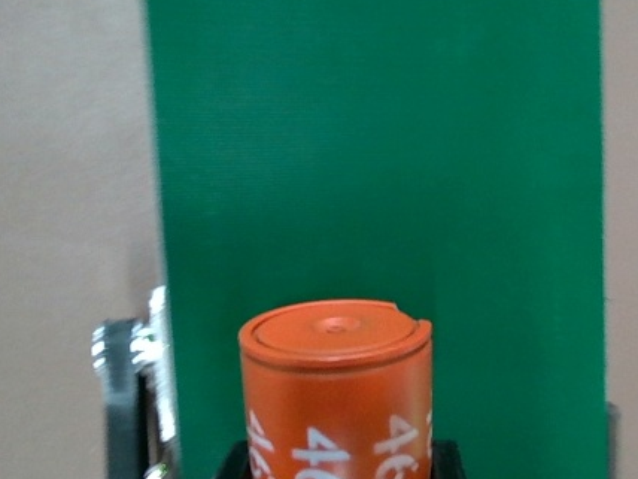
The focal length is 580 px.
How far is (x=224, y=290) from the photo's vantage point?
0.592 ft

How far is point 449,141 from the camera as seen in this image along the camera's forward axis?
0.605 ft

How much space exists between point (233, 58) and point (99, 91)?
88 millimetres

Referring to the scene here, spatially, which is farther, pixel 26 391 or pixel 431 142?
pixel 26 391

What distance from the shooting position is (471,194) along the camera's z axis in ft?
0.610

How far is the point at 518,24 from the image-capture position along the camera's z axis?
18.5 centimetres

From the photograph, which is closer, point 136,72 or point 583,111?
point 583,111

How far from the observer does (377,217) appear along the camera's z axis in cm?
18.4

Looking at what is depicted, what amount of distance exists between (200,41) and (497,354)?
0.448ft

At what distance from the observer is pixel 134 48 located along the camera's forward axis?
242mm

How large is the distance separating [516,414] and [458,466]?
0.206 ft

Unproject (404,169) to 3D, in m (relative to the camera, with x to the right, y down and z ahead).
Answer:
(0.028, -0.022, 0.184)

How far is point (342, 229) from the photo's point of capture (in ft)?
0.601

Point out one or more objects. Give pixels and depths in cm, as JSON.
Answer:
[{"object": "orange cylinder", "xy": [337, 448], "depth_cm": 12.3}]

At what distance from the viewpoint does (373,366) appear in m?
0.122

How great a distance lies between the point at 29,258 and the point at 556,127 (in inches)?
8.09

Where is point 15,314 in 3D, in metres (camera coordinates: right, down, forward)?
(-0.119, 0.030, 0.240)
